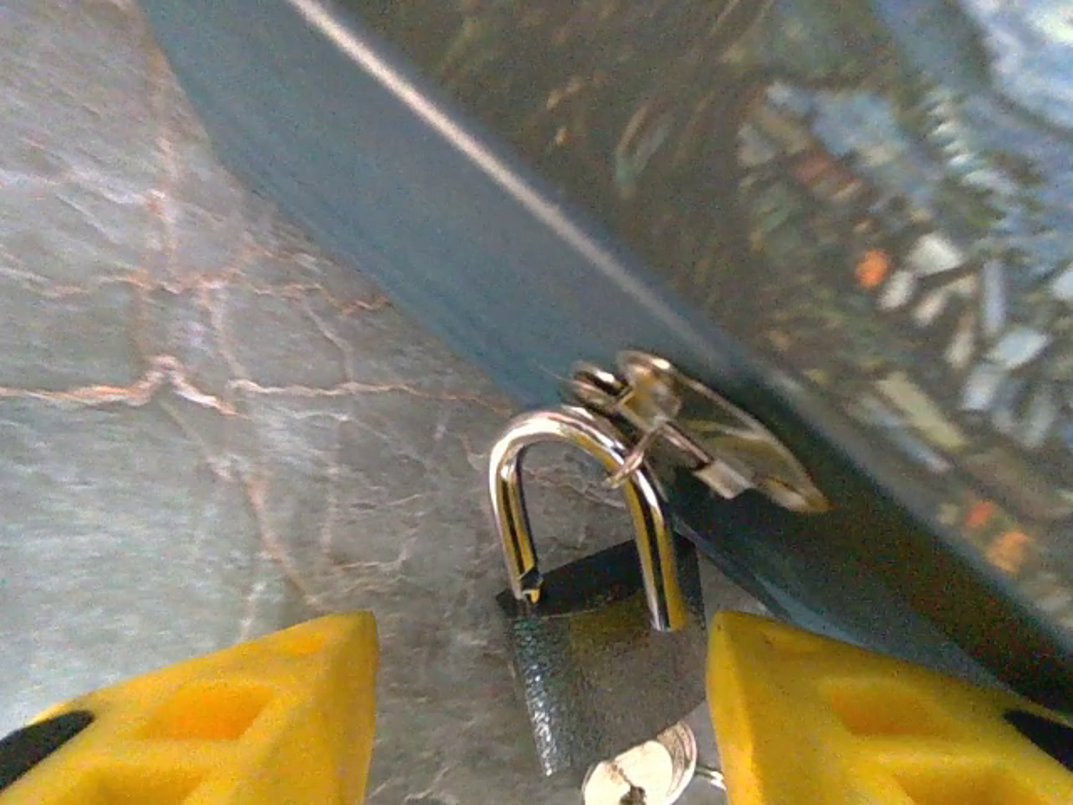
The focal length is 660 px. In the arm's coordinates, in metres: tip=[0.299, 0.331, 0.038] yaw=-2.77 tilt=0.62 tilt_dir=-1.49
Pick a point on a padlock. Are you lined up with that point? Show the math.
Padlock: pixel (607, 680)
Spot straight below the gripper: (545, 643)
Error right in the picture: about 0.010 m
Error up in the picture: about -0.006 m
Picture right, in the arm's axes = (cos(yaw), sin(yaw)) = (cos(-2.77), sin(-2.77)) = (-0.932, -0.363)
Picture up, in the arm's axes = (-sin(yaw), cos(yaw)) = (0.363, -0.932)
Move = error right * picture right + error up * picture up = 0.010 * (-0.932, -0.363) + (-0.006) * (0.363, -0.932) = (-0.011, 0.002) m
New position = tip + move = (0.299, 0.331) + (-0.011, 0.002) = (0.288, 0.333) m
Length of the move = sqrt((-0.011)^2 + 0.002^2) = 0.011 m
Lined up (within 0.02 m)? 0.011 < 0.02, so yes
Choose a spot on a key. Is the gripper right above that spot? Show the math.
Key: pixel (642, 775)
Spot straight below the gripper: (545, 643)
Error right in the picture: about 0.021 m
Error up in the picture: about -0.026 m
Picture right, in the arm's axes = (cos(yaw), sin(yaw)) = (cos(-2.77), sin(-2.77)) = (-0.932, -0.363)
Picture up, in the arm's axes = (-sin(yaw), cos(yaw)) = (0.363, -0.932)
Move = error right * picture right + error up * picture up = 0.021 * (-0.932, -0.363) + (-0.026) * (0.363, -0.932) = (-0.029, 0.017) m
New position = tip + move = (0.299, 0.331) + (-0.029, 0.017) = (0.270, 0.348) m
Length of the move = sqrt((-0.029)^2 + 0.017^2) = 0.034 m
Lined up (within 0.02 m)? 0.034 >= 0.02, so no
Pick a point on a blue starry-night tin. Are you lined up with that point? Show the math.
Blue starry-night tin: pixel (704, 218)
Spot straight below the gripper: (545, 643)
Error right in the picture: about 0.001 m
Error up in the picture: about 0.043 m
Picture right, in the arm's axes = (cos(yaw), sin(yaw)) = (cos(-2.77), sin(-2.77)) = (-0.932, -0.363)
Picture up, in the arm's axes = (-sin(yaw), cos(yaw)) = (0.363, -0.932)
Move = error right * picture right + error up * picture up = 0.001 * (-0.932, -0.363) + 0.043 * (0.363, -0.932) = (0.015, -0.040) m
New position = tip + move = (0.299, 0.331) + (0.015, -0.040) = (0.314, 0.291) m
Length of the move = sqrt(0.015^2 + (-0.040)^2) = 0.043 m
Lined up (within 0.02 m)? 0.043 >= 0.02, so no
